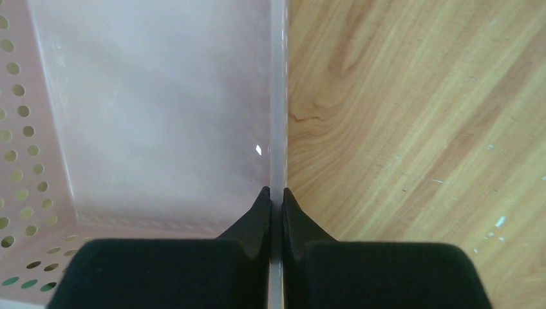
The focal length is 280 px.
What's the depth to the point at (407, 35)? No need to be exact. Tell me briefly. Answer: Along the camera's viewing axis, the point at (407, 35) is 0.17 m out.
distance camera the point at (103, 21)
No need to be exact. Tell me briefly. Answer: The point at (103, 21) lies at roughly 0.20 m from the camera.
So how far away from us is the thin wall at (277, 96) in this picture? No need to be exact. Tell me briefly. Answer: The estimated depth of the thin wall at (277, 96) from the camera is 0.19 m.
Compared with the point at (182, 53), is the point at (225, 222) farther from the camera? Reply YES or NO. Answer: YES
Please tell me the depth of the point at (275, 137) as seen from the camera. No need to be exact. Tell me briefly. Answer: The depth of the point at (275, 137) is 0.20 m.
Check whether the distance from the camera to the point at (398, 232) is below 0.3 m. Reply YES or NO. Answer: YES
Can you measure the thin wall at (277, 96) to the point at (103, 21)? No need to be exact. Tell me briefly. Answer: The thin wall at (277, 96) and the point at (103, 21) are 0.14 m apart.
